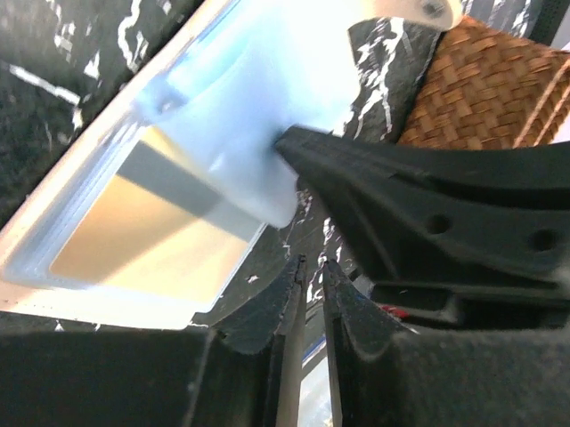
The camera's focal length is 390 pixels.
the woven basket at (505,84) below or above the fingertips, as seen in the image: above
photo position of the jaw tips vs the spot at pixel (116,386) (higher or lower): higher
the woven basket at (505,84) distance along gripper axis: 13.9 centimeters
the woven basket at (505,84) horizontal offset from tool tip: 12.1 centimeters to the right
